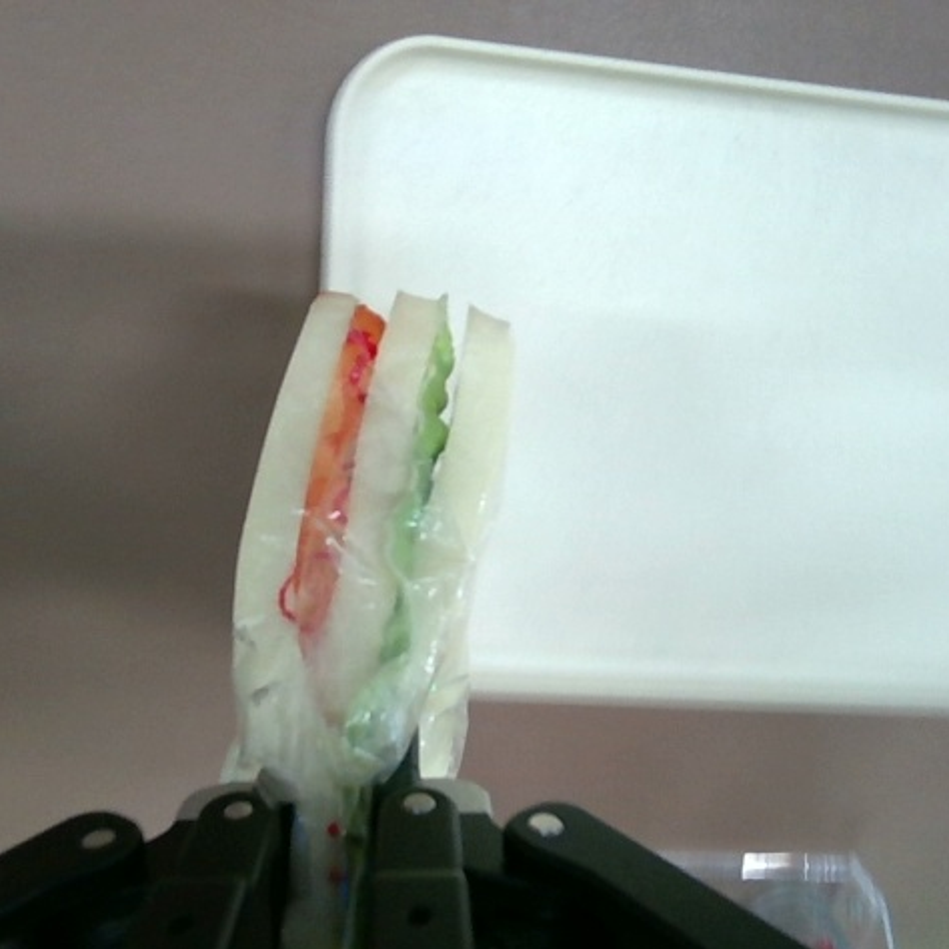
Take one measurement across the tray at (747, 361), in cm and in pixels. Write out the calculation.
Real size ≈ 27.2 cm
Edges: (694, 703), (716, 75)
Size in pixels = √((716 − 694)² + (703 − 75)²) = 628 px
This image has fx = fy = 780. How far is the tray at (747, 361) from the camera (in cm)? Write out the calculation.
Distance = focal length × real size / size in pixels = 780 × 27.2 / 628 = 33.8 cm
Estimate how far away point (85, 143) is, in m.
0.273
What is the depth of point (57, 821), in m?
0.385
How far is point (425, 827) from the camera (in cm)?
11.1
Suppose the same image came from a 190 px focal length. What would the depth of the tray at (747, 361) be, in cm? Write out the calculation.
Distance = focal length × real size / size in pixels = 190 × 27.2 / 628 = 8.2 cm
